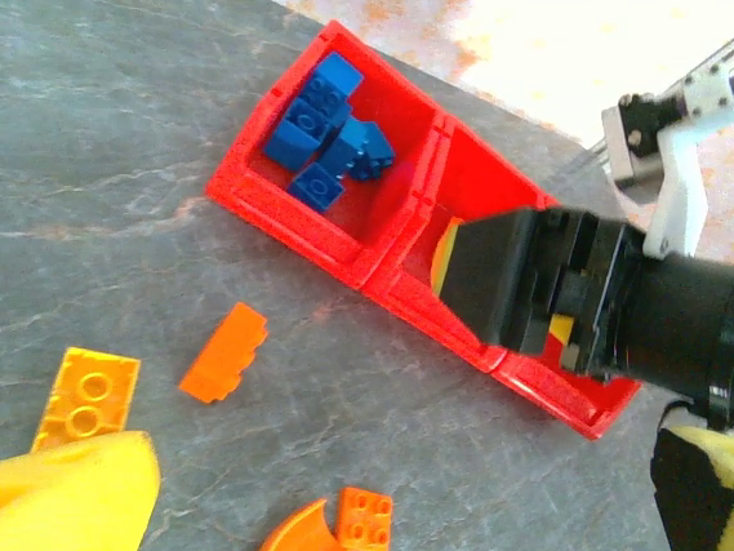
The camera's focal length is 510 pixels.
If the photo is revealed on screen with a downward wipe, which of the arch or the orange brick near x=225, y=352 shows up first?
the orange brick
Which side should I shove the orange brick near x=225, y=352 from, right or left, so it slides out of the frame across the closer side edge?
right
